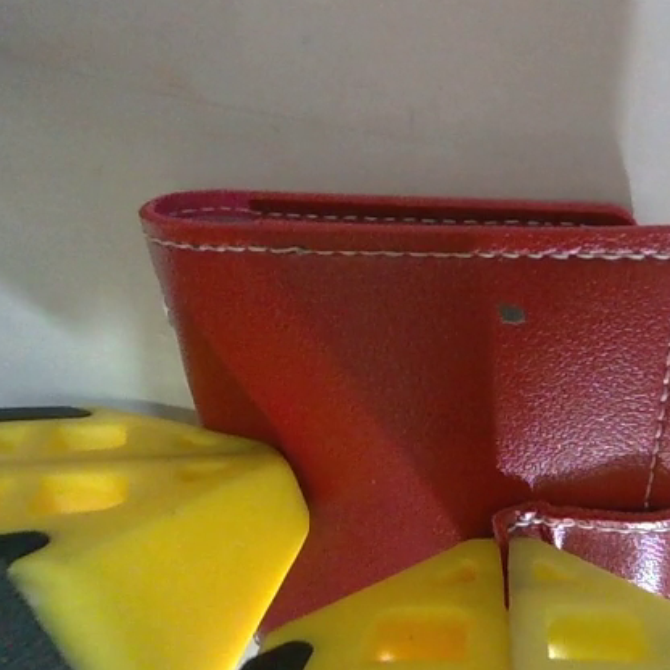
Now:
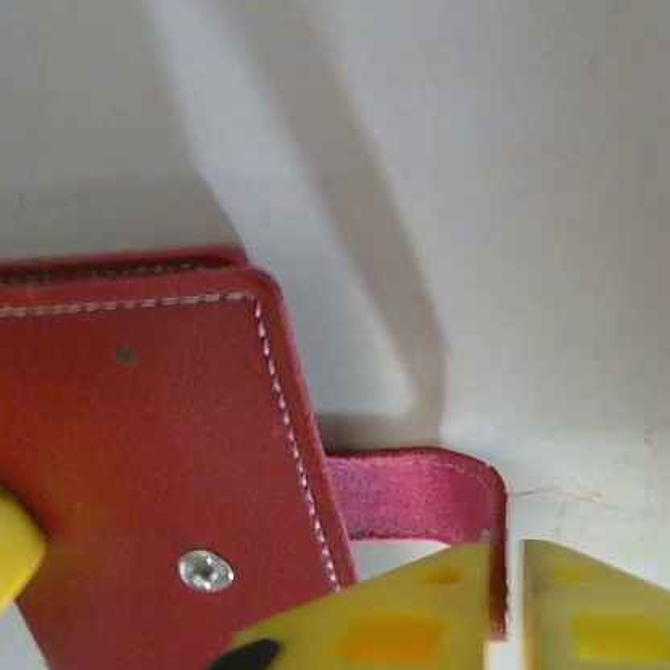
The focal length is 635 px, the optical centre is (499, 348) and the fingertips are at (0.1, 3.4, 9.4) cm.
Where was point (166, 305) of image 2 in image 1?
[581, 259]
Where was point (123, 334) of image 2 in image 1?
[518, 288]
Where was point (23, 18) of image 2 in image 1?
out of view
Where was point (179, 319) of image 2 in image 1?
[589, 277]
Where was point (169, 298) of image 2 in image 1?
[587, 252]
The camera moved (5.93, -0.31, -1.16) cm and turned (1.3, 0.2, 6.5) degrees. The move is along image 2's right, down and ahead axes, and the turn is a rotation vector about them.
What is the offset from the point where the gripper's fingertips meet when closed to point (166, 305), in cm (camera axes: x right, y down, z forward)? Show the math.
Same point in image 1: (581, 259)
Lens distortion: small
Without the rotation = (581, 259) rotated by (-1.3, -0.2, -6.5) degrees = (569, 265)
Shift in x = 569 - 166 = 403 px
Pixels from centre = 569 - 499 = 70 px
Depth = (focal length * move right - pixels from centre * move ahead) / shift = (635 * 5.93 - 70 * (-1.16)) / 403 = (3765.55 - (-81.2)) / 403 = 3846.75 / 403 = 9.5 cm
Right of the camera = (x - centre x) * depth / focal length = (166 - 499) * 9.5 / 635 = -5.0 cm
Down from the camera = (y - centre y) * depth / focal length = (305 - 348) * 9.5 / 635 = -0.6 cm
Offset = (right, down, depth) - fingertips = (-5.0, -0.6, 9.5) - (0.1, 3.4, 9.4) = (-5.1, -4.0, 0.1) cm
Between the fingers? no
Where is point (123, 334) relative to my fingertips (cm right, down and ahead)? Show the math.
Same point in image 1: (518, 288)
Lens distortion: small
Without the rotation = (518, 288) rotated by (-1.3, -0.2, -6.5) degrees = (510, 301)
Shift in x = 510 - 123 = 387 px
Pixels from centre = 510 - 499 = 11 px
Depth = (focal length * move right - pixels from centre * move ahead) / shift = (635 * 5.93 - 11 * (-1.16)) / 387 = (3765.55 - (-12.76)) / 387 = 3778.31 / 387 = 9.8 cm
Right of the camera = (x - centre x) * depth / focal length = (123 - 499) * 9.8 / 635 = -5.8 cm
Down from the camera = (y - centre y) * depth / focal length = (334 - 348) * 9.8 / 635 = -0.2 cm
Offset = (right, down, depth) - fingertips = (-5.8, -0.2, 9.8) - (0.1, 3.4, 9.4) = (-5.9, -3.6, 0.4) cm
Between the fingers? no
